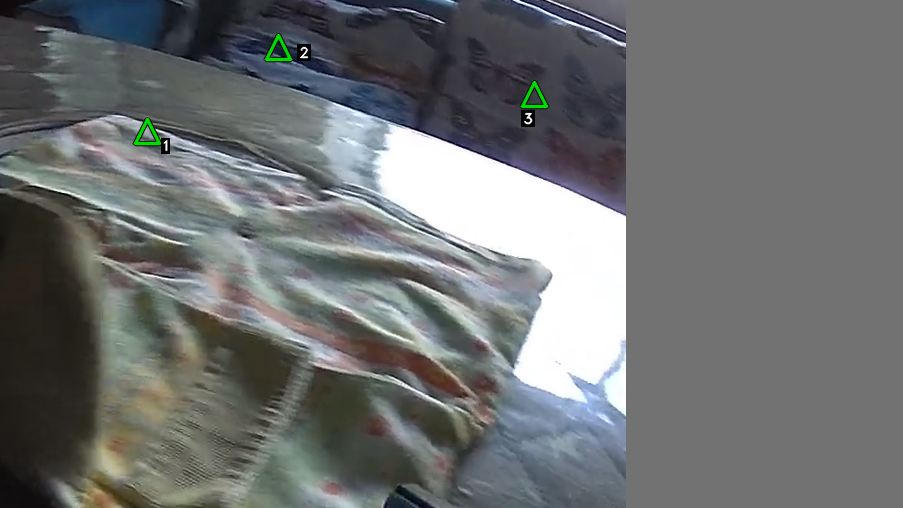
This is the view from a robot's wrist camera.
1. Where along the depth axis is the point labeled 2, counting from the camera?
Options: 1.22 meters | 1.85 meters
1.85 meters
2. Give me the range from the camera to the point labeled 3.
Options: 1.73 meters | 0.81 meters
1.73 meters
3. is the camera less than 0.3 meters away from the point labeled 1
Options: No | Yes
No
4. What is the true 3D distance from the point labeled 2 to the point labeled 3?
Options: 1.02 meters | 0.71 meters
0.71 meters
